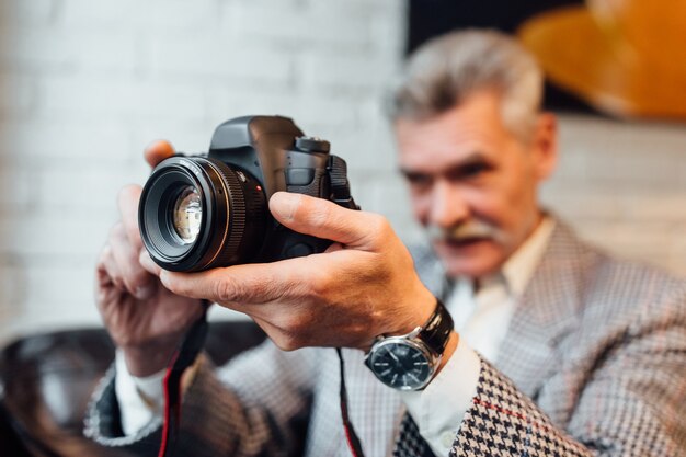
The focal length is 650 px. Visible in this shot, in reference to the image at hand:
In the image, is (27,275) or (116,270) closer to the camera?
(116,270)

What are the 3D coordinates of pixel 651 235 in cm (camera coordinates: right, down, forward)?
(66, 1, 139)

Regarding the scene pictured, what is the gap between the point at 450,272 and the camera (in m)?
1.01

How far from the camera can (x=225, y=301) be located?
1.76 feet

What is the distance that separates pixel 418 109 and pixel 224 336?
49 cm

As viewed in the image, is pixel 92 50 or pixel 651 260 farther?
pixel 651 260

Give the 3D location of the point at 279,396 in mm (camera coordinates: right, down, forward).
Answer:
(-96, 256, 995)

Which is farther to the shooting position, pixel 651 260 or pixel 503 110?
pixel 651 260

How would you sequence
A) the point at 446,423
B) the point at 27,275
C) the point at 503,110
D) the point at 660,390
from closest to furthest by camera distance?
the point at 446,423
the point at 660,390
the point at 503,110
the point at 27,275

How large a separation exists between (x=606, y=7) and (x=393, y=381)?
1027 millimetres

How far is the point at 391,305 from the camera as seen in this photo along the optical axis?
571 millimetres

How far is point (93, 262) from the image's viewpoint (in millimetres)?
1188

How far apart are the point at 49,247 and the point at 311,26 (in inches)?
24.5

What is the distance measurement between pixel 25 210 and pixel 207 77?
40cm

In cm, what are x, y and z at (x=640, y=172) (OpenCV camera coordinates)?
(63, -12, 138)

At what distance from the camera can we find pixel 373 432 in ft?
2.64

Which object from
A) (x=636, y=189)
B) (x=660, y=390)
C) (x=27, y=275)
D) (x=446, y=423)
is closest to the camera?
(x=446, y=423)

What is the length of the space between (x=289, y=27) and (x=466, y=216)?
0.51 metres

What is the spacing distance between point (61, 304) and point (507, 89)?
857 millimetres

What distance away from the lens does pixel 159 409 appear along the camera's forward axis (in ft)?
2.67

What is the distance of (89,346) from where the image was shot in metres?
1.01

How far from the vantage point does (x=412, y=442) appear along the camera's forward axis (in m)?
0.66

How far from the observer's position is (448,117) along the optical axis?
98cm
